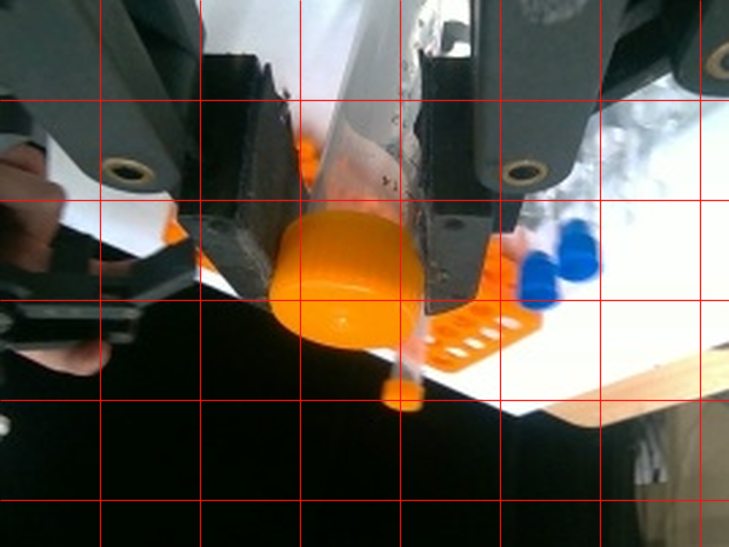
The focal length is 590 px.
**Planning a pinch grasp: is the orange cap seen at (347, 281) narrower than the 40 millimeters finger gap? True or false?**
True

